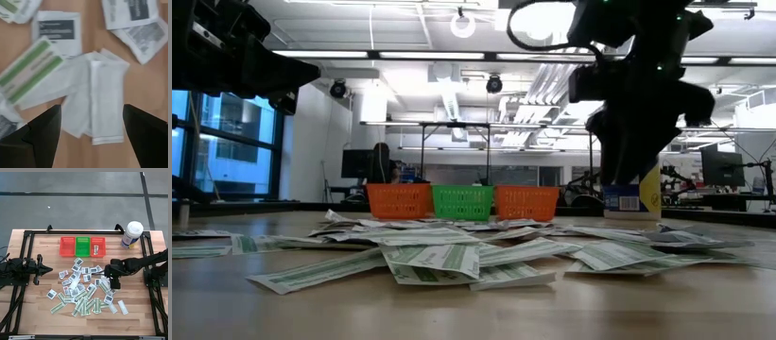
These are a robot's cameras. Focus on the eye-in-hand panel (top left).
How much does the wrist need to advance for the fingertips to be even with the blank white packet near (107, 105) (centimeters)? about 5.1 centimeters
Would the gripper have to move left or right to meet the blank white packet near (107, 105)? right
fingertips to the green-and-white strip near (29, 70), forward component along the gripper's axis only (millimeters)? about 56 millimeters
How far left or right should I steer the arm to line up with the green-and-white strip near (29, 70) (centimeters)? 6.3 centimeters to the left
